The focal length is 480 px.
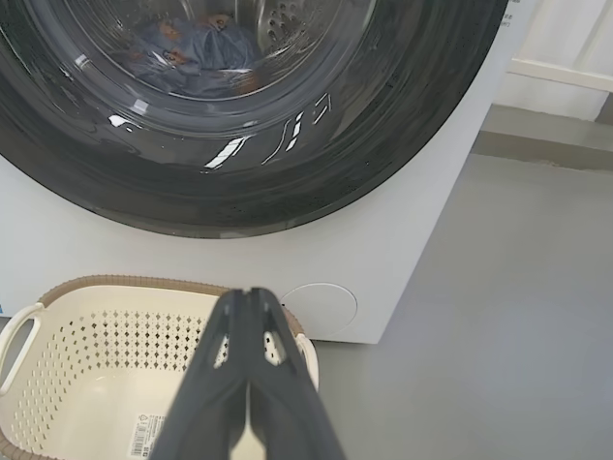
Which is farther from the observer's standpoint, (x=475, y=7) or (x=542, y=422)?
(x=542, y=422)

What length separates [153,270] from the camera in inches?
20.99

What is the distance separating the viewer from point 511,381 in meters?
0.685

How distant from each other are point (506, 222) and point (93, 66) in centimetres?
90.9

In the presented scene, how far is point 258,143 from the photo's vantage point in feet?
1.396

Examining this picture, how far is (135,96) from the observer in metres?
0.431

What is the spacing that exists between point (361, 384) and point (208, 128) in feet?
1.259

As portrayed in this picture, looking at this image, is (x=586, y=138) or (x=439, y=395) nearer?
(x=439, y=395)

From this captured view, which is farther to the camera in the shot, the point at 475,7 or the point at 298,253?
the point at 298,253

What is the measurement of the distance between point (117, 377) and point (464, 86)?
48.2 centimetres

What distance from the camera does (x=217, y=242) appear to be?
1.699ft

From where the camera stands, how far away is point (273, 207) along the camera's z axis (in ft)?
1.451

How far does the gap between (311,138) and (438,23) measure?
0.133 metres

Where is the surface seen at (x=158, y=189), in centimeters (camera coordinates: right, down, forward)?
(-13.8, -3.7, 42.7)

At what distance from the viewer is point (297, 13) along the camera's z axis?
414 mm

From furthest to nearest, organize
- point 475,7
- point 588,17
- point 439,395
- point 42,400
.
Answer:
1. point 588,17
2. point 439,395
3. point 42,400
4. point 475,7

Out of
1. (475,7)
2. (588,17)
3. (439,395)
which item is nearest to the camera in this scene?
(475,7)

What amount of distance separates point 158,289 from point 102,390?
14.2 cm

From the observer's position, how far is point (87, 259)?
0.513 metres

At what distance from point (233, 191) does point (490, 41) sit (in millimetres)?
241

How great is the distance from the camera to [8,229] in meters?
0.476

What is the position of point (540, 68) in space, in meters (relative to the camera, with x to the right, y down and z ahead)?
(0.636, -0.442, 1.339)

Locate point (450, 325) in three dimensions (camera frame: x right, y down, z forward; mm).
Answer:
(218, 148, 754)
